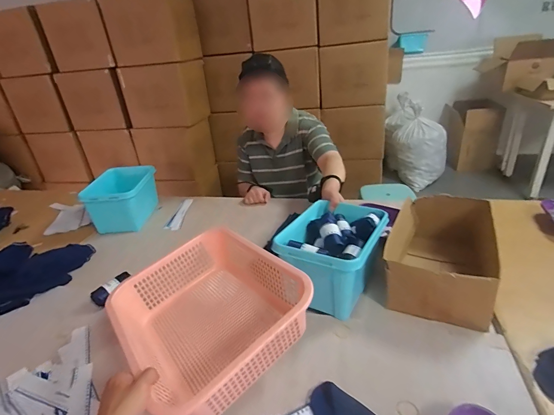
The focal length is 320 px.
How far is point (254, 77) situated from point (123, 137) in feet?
5.834

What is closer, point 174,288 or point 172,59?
point 174,288

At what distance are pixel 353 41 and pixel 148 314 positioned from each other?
2.298 m

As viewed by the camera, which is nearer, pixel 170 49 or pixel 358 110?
pixel 170 49

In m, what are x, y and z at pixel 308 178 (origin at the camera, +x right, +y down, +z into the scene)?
(0.140, -0.127, 1.399)

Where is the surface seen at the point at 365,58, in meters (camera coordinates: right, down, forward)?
(0.648, -1.088, 2.330)

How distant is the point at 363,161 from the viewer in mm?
2687

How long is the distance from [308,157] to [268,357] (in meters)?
0.970

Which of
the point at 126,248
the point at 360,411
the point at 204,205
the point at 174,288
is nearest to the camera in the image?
the point at 360,411

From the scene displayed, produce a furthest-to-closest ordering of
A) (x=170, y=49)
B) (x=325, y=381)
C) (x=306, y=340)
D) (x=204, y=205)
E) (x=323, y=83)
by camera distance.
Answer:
(x=323, y=83), (x=170, y=49), (x=204, y=205), (x=306, y=340), (x=325, y=381)

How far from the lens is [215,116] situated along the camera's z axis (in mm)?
2717

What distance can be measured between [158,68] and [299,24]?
1079 mm

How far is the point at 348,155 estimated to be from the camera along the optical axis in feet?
8.591

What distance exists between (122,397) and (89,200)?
846 millimetres

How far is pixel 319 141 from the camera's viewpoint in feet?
3.993

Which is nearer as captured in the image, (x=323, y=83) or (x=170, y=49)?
(x=170, y=49)

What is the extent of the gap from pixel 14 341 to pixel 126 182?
634mm

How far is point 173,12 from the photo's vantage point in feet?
6.826

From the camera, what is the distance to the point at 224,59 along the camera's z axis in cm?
267.2

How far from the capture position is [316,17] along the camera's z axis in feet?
7.592

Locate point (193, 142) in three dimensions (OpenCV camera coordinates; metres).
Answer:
(-0.631, -0.491, 2.421)

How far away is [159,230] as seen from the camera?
3.760ft

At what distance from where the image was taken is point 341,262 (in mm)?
613
